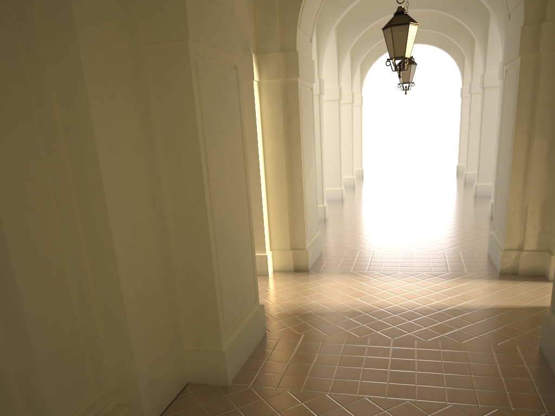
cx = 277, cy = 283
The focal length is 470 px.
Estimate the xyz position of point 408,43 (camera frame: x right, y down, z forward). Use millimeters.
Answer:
(1754, -3226, 6360)

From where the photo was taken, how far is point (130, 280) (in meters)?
4.33

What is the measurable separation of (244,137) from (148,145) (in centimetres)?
159

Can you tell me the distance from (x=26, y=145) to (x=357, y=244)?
863 cm

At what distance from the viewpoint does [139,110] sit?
4413 mm

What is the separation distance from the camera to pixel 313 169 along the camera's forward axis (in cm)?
995

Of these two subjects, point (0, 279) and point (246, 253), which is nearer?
point (0, 279)

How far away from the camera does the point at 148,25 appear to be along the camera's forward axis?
14.3 ft

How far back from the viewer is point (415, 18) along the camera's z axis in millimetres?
18749

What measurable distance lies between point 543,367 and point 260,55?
21.9 feet

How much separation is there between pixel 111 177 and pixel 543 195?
705 centimetres

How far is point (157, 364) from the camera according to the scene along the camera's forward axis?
4.84 meters

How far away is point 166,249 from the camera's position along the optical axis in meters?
4.95

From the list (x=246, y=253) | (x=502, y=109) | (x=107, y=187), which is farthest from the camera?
(x=502, y=109)

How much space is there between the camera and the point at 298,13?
8.11 metres

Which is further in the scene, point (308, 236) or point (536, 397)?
point (308, 236)

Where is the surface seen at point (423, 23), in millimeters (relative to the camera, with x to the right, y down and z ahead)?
(5746, -10297, 18740)

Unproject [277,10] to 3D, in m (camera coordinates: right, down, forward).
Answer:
(0.00, -4.70, 8.15)

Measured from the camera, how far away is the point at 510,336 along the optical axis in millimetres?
6140

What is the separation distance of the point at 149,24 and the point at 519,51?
19.6ft

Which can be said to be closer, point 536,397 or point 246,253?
point 536,397

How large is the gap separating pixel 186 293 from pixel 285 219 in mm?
4404

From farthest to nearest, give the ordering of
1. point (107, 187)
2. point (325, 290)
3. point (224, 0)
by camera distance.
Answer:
point (325, 290) → point (224, 0) → point (107, 187)
